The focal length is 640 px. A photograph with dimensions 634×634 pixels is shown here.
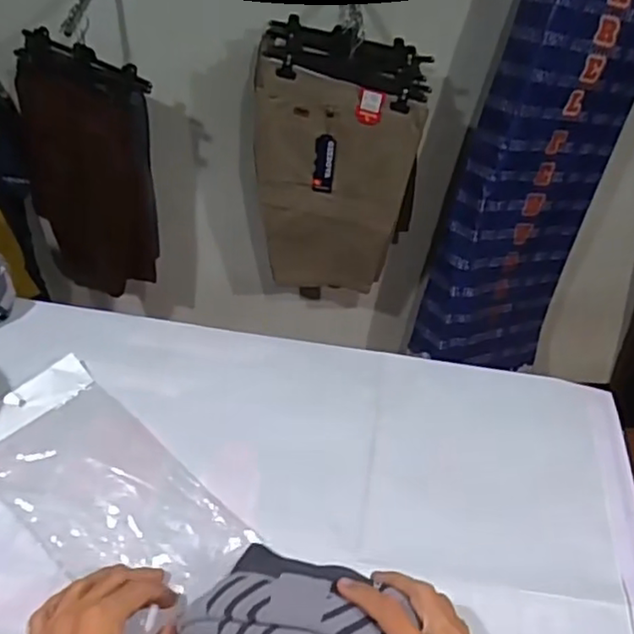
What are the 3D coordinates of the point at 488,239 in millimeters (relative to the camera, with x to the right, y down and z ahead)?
(405, -183, 1524)

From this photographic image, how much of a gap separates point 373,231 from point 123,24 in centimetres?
74.2

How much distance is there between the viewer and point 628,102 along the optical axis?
1.46 meters

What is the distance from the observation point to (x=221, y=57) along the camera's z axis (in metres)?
1.53

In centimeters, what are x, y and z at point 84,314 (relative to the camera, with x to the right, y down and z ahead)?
(-26.9, -0.3, 74.6)

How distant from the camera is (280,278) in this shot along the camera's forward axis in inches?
63.33

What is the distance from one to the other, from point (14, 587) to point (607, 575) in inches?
19.26

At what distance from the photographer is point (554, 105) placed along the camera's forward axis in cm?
137.3

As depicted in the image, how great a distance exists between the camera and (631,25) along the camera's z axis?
1.34 meters

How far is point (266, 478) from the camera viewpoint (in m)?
0.61

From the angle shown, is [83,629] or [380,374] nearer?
[83,629]

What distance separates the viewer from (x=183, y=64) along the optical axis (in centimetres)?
153.8

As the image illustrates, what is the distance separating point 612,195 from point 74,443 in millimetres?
1601

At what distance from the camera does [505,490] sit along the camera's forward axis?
0.60m

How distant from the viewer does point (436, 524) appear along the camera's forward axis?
0.58 metres

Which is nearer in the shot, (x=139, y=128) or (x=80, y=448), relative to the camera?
(x=80, y=448)

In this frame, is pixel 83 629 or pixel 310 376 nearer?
pixel 83 629

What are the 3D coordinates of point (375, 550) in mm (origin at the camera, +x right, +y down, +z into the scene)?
(51, 203, 559)

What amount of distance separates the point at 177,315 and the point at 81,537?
133.2cm

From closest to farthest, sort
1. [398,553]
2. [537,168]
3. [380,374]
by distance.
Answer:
1. [398,553]
2. [380,374]
3. [537,168]

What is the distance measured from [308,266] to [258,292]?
0.988 feet

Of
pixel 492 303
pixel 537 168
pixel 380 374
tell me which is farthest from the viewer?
pixel 492 303

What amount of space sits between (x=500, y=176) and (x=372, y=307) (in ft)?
1.89
